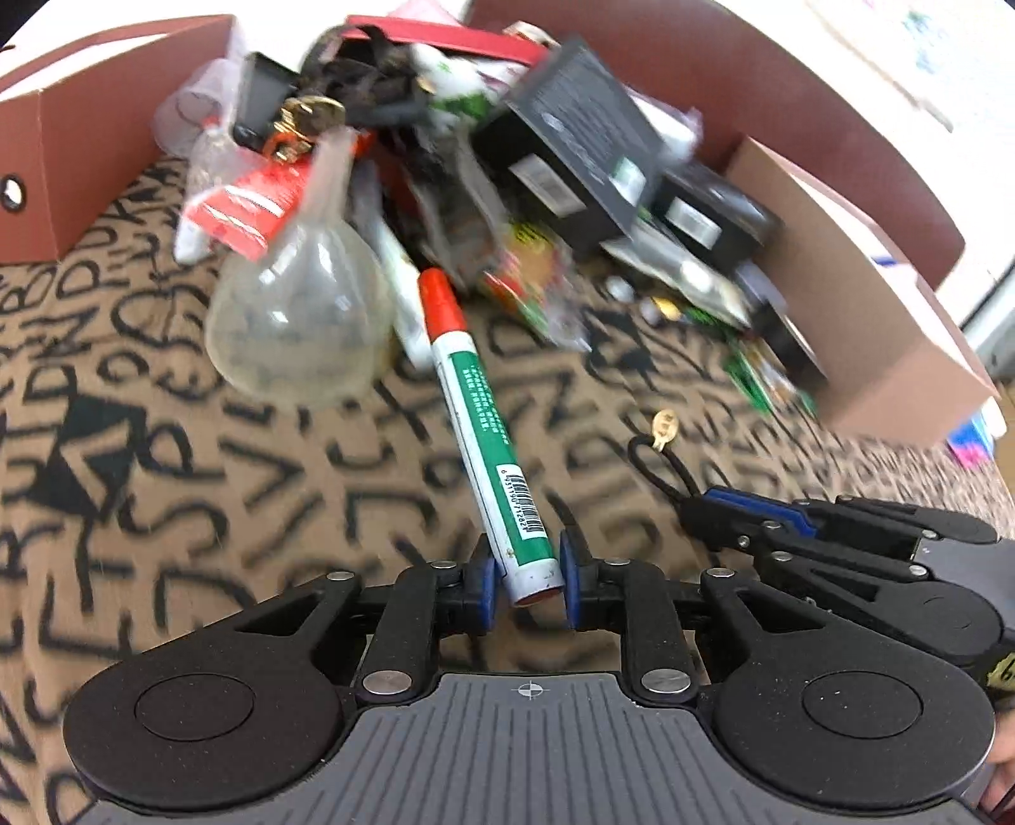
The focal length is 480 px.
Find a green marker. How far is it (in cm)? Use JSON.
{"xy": [486, 419], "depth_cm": 14.9}
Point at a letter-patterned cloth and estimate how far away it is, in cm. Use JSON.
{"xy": [191, 483], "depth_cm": 13.9}
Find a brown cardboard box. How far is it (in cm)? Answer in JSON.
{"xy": [857, 305], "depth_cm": 29.2}
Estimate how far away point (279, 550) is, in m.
0.140
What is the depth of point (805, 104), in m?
0.368
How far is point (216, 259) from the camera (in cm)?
19.8
